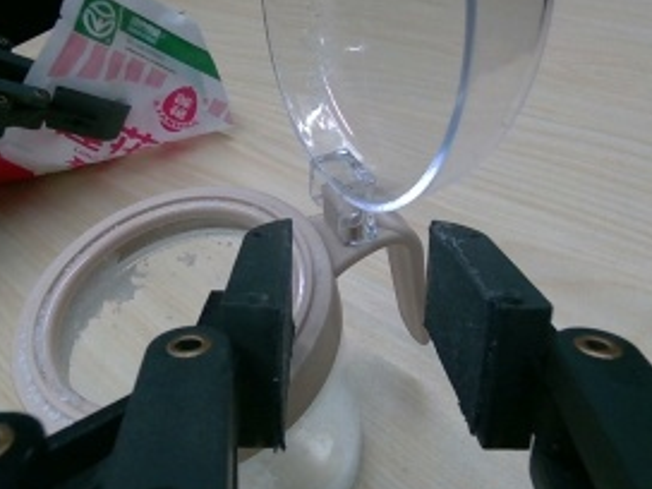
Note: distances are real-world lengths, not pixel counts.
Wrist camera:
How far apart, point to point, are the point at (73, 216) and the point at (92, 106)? around 6.8 centimetres
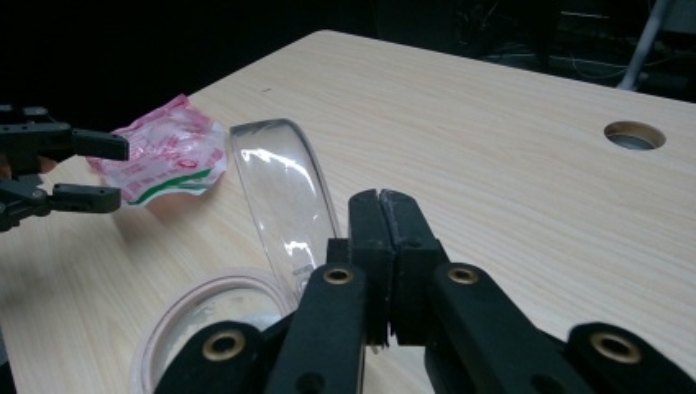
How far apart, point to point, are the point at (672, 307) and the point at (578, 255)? around 5.9 centimetres
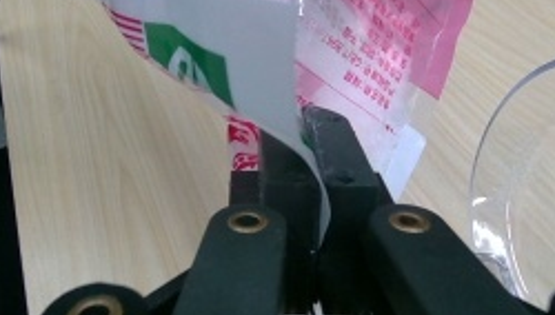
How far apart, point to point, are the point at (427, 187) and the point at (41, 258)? around 22.8 centimetres
